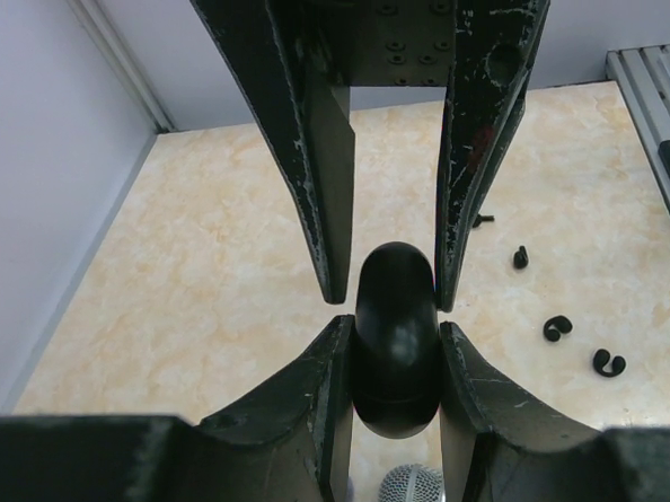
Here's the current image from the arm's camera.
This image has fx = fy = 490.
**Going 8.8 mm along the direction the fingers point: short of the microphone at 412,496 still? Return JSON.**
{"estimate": true}

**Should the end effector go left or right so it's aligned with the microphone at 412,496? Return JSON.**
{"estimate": "right"}

